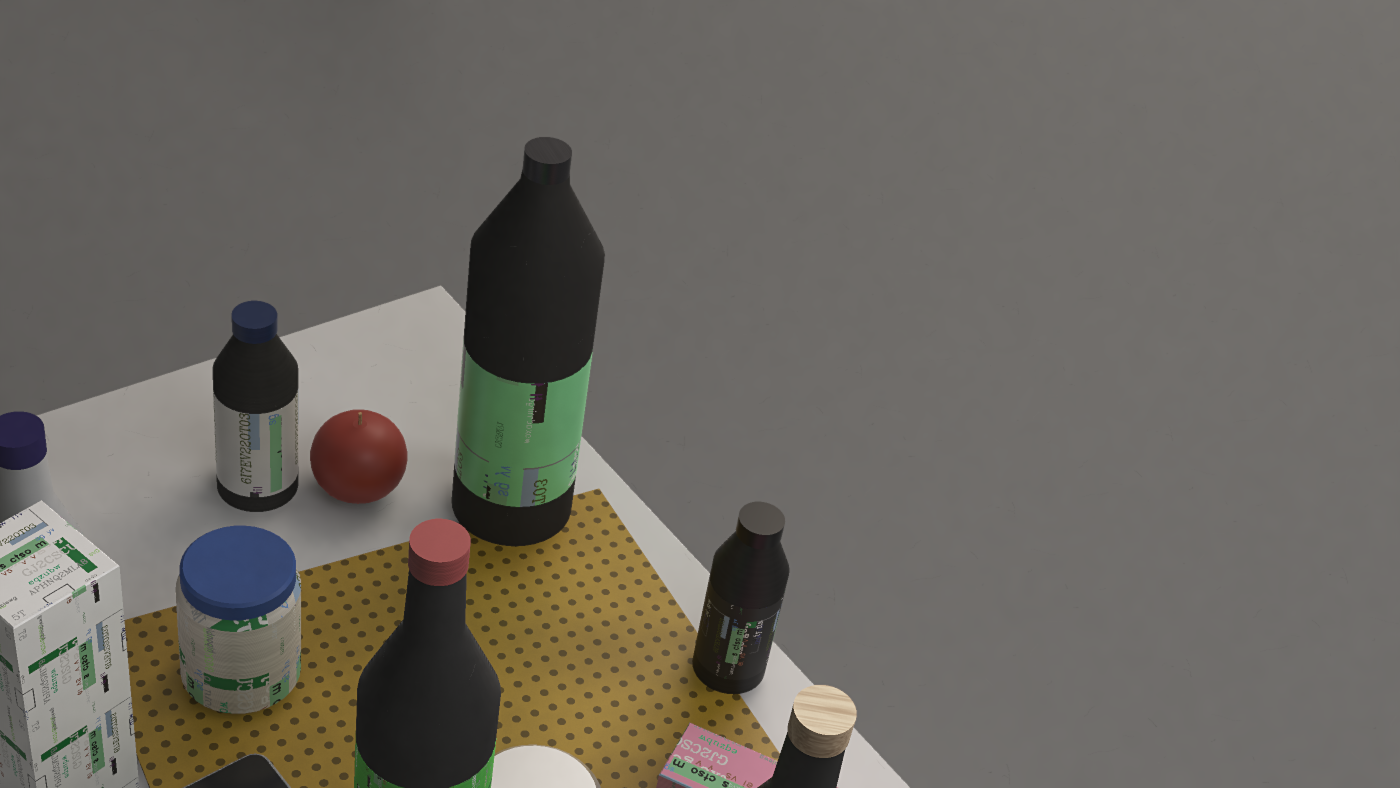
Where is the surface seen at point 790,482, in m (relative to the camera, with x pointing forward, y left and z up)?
(2.629, -0.127, -0.124)

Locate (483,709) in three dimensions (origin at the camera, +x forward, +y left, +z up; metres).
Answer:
(0.985, 0.114, -0.165)

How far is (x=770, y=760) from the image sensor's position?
1.185m

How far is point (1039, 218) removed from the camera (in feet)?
10.552

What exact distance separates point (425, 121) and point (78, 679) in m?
2.234

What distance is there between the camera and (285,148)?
3.063 m

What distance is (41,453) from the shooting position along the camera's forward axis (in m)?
1.051

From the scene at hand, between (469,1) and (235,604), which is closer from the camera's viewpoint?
(235,604)

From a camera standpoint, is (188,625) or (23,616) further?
(188,625)

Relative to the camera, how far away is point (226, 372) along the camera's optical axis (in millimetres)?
1270

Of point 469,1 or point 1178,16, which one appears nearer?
point 469,1

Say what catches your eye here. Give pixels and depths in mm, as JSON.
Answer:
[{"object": "bottle", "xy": [256, 413], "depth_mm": 1280}]

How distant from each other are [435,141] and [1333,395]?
1.510 metres

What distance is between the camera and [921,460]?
270.2 cm

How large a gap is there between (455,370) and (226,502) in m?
0.225

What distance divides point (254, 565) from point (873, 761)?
0.424m

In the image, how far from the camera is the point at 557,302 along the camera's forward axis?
1.205 metres

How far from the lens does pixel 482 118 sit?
3.209 m
